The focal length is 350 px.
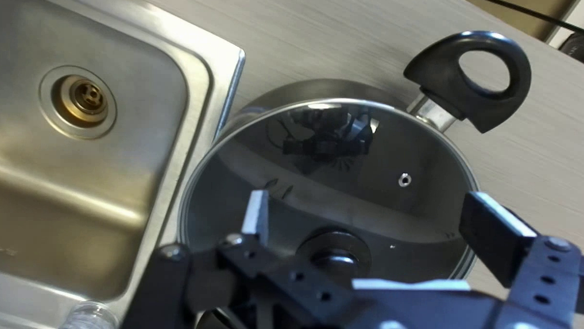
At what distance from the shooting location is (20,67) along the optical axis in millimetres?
558

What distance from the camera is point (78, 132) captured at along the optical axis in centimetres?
61.1

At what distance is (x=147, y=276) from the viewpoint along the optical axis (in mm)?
98

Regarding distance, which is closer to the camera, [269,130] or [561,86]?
[269,130]

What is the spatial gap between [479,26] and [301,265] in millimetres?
327

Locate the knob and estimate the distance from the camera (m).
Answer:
(334, 262), 0.260 m

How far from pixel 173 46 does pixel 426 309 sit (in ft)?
1.099

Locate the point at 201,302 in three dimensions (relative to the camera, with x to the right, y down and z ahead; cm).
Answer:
(-2.8, 4.4, 11.2)

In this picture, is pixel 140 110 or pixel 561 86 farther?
pixel 140 110

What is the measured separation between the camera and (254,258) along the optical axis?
107 millimetres

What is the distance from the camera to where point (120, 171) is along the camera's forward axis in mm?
638

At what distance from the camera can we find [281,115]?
26.4cm

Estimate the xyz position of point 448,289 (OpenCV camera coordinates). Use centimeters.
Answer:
(4.3, 3.5, 9.7)

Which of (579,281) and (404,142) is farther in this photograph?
(404,142)

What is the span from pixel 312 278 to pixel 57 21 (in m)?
0.600

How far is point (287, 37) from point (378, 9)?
0.087 meters

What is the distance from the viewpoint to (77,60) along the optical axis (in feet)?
1.815

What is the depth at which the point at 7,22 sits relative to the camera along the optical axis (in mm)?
520

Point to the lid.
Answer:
[343,201]
